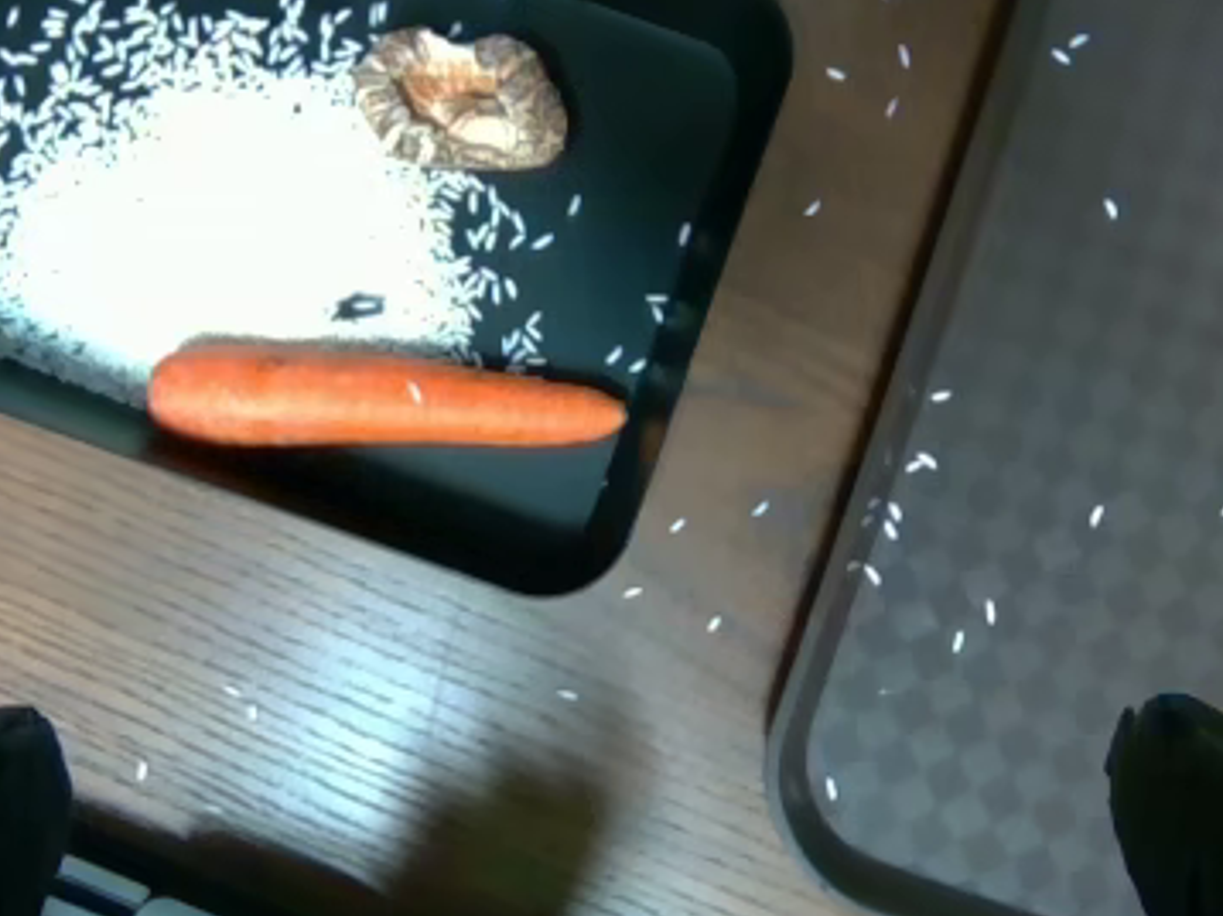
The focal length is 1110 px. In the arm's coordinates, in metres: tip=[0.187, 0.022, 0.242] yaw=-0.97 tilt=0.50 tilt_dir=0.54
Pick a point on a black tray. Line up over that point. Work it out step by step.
Black tray: pixel (657, 29)
Spot straight below the gripper: (563, 511)
Error right in the picture ≈ 0.028 m
Error up in the picture ≈ 0.152 m
Picture right, in the arm's axes = (cos(yaw), sin(yaw)) = (cos(-0.97), sin(-0.97)) = (0.565, -0.825)
Picture up, in the arm's axes = (-sin(yaw), cos(yaw)) = (0.825, 0.565)
Move = error right × picture right + error up × picture up = 0.028 × (0.565, -0.825) + 0.152 × (0.825, 0.565) = (0.141, 0.063) m
Target = tip + move = (0.187, 0.022) + (0.141, 0.063) = (0.328, 0.085) m
Distance to move = √(0.141² + 0.063²) = 0.154 m
Already lined up (within 0.02 m)? 0.154 ≥ 0.02, so no
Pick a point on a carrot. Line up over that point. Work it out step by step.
Carrot: pixel (247, 398)
Spot straight below the gripper: (563, 511)
Error right in the picture ≈ -0.092 m
Error up in the picture ≈ 0.034 m
Picture right, in the arm's axes = (cos(yaw), sin(yaw)) = (cos(-0.97), sin(-0.97)) = (0.565, -0.825)
Picture up, in the arm's axes = (-sin(yaw), cos(yaw)) = (0.825, 0.565)
Move = error right × picture right + error up × picture up = -0.092 × (0.565, -0.825) + 0.034 × (0.825, 0.565) = (-0.024, 0.095) m
Target = tip + move = (0.187, 0.022) + (-0.024, 0.095) = (0.163, 0.117) m
Distance to move = √((-0.024)² + 0.095²) = 0.098 m
Already lined up (within 0.02 m)? 0.098 ≥ 0.02, so no
